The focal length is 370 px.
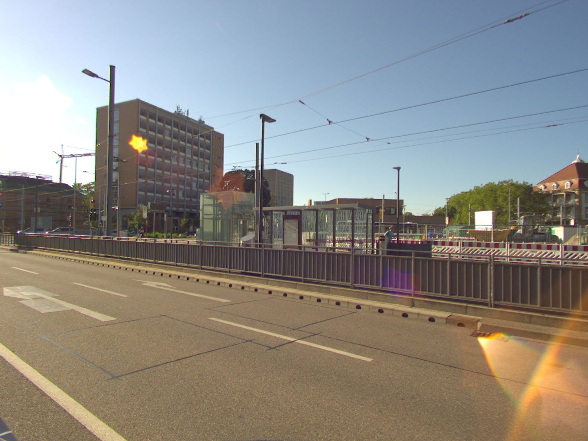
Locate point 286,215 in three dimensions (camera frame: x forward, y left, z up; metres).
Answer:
(23.66, 0.53, 0.30)

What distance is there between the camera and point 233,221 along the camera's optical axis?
89.8 ft

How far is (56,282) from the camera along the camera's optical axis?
10648mm

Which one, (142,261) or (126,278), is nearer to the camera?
(126,278)

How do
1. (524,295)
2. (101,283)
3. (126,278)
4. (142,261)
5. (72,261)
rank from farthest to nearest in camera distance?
(72,261) → (142,261) → (126,278) → (101,283) → (524,295)

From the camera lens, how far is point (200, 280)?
11472 millimetres

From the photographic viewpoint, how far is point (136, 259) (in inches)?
573

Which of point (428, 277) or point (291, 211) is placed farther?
point (291, 211)

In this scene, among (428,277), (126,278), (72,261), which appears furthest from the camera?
(72,261)

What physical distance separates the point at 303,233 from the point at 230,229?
6.84m

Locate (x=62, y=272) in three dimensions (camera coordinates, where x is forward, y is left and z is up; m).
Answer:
(13.45, 8.89, -1.94)

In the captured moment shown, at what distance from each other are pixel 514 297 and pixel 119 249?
14441 mm

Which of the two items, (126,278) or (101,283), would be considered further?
(126,278)

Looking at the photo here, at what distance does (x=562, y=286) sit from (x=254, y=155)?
2070cm

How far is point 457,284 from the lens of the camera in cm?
736

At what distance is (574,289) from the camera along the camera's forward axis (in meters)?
6.38

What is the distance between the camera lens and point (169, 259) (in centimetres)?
1321

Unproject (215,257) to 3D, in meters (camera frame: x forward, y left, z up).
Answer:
(11.69, 2.56, -1.15)

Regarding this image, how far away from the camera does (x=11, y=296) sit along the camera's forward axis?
791 centimetres

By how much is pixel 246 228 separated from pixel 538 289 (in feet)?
77.6

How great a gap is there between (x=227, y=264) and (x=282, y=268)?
2124 millimetres

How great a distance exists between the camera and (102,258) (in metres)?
16.6

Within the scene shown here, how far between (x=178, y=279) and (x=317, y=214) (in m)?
11.7
